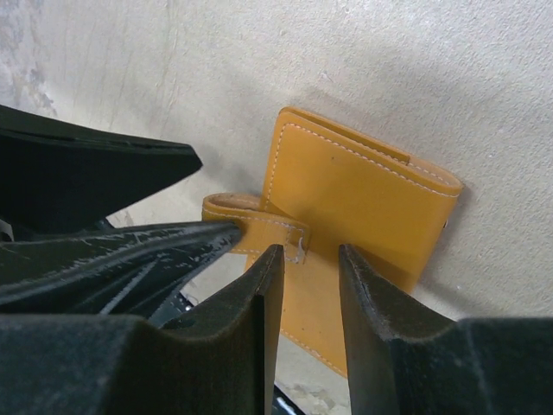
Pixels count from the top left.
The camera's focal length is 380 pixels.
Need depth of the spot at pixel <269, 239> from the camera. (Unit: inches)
6.3
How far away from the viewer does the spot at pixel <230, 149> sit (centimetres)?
19.7
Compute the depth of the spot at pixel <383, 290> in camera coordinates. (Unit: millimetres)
94
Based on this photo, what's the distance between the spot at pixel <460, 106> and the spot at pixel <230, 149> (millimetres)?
115
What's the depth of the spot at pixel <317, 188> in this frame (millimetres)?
146
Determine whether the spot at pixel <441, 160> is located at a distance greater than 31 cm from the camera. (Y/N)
N
